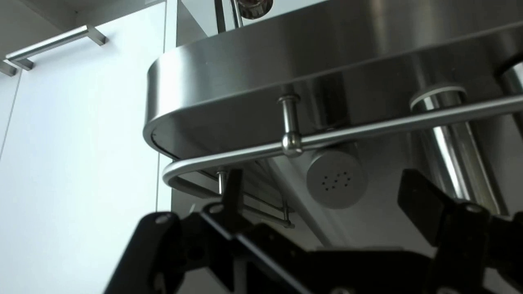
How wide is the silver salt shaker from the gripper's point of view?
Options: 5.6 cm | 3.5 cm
3.5 cm
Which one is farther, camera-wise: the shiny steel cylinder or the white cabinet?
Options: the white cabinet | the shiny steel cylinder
the white cabinet
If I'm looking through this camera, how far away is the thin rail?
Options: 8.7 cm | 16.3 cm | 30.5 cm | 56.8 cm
16.3 cm
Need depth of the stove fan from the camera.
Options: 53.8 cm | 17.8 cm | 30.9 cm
17.8 cm
